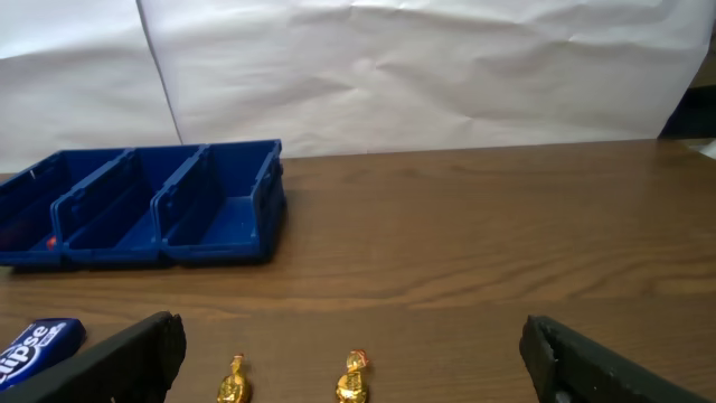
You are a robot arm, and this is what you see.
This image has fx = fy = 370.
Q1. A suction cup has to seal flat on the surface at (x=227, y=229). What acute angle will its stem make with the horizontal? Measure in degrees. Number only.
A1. 89

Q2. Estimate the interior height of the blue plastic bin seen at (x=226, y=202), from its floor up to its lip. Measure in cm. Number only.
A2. 7.9

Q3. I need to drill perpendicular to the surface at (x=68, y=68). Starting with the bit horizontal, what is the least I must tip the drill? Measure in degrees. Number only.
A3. 2

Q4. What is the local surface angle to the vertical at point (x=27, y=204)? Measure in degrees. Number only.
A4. 2

